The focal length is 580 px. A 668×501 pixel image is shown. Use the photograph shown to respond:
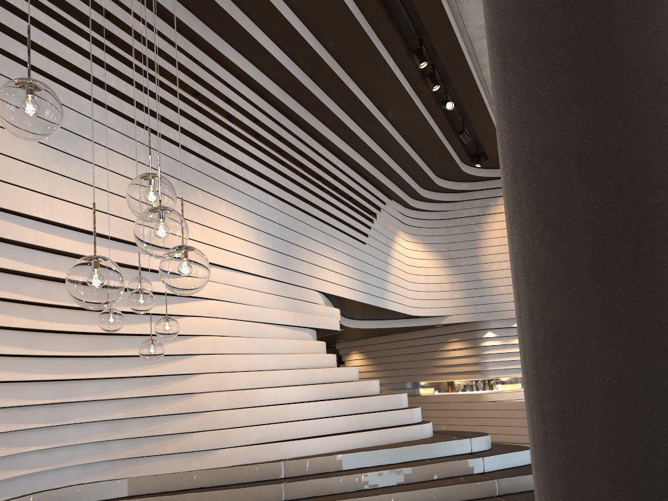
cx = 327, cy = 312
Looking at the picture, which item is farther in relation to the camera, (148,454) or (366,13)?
(366,13)

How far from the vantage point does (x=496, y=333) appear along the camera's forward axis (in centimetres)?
1280

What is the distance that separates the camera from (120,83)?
15.7 feet

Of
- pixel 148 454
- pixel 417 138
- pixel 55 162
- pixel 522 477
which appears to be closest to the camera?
pixel 55 162

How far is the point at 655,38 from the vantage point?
0.60 meters

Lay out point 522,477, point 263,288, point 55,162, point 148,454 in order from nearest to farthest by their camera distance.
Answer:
point 55,162 < point 148,454 < point 522,477 < point 263,288

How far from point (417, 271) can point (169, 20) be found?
7986mm

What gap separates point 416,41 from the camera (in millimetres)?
7725

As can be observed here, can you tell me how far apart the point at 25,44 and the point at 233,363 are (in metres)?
3.17

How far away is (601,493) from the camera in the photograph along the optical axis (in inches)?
24.1

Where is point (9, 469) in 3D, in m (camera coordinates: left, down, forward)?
(2.42, 1.19, 4.37)

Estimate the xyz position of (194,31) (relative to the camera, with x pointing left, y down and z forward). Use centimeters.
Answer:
(134, -283, 580)

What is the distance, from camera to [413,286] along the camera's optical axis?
12.3m

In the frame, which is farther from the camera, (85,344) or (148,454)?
(148,454)

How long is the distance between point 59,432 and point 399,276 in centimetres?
796

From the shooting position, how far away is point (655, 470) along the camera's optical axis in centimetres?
57

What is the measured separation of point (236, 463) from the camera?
5.51 m

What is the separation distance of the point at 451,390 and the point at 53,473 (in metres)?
10.9

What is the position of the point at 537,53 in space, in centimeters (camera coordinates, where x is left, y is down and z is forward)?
(-25, -31, 68)

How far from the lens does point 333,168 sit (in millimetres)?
9056

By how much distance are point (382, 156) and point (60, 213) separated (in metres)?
6.88

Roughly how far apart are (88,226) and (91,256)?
110 inches
